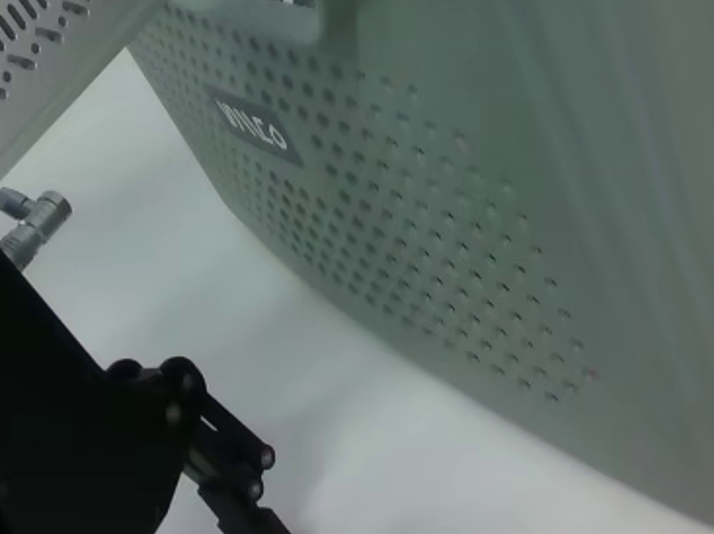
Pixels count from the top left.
[INFO] measured depth of the spot at <517, 435> (inches): 14.8
[INFO] depth of the spot at <114, 511> (inches): 11.1
[INFO] estimated 3D distance, the spot at <517, 435> to the spot at <82, 149> (inches): 14.2
[INFO] depth to the spot at <324, 145> (inches): 12.8
[INFO] closer to camera (the spot at <82, 149> vs the spot at <305, 488>): spot at <305, 488>
